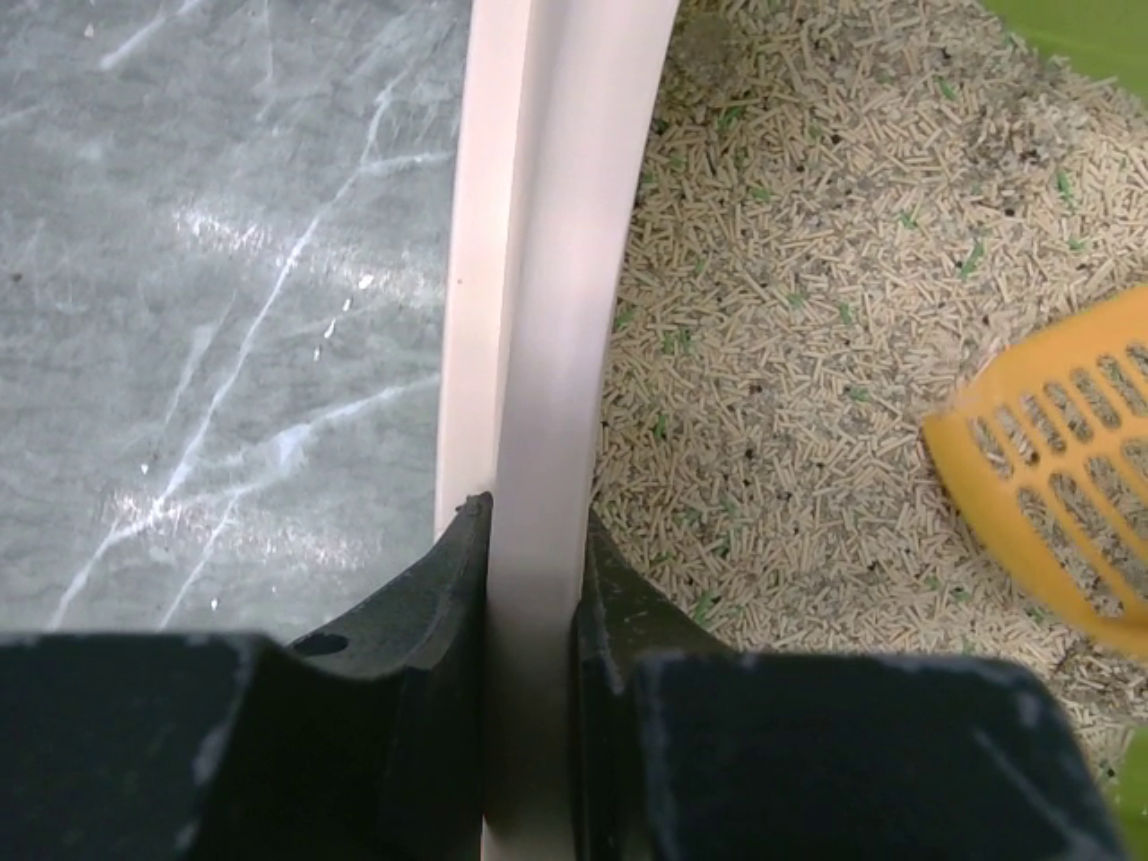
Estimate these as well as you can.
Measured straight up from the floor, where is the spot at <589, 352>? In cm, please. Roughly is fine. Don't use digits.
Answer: fourteen centimetres
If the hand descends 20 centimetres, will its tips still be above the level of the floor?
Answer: no
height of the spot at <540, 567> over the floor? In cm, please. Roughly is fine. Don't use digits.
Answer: fourteen centimetres
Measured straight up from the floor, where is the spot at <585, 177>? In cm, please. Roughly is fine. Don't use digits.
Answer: fourteen centimetres
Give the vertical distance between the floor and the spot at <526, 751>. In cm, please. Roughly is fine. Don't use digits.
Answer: fourteen centimetres
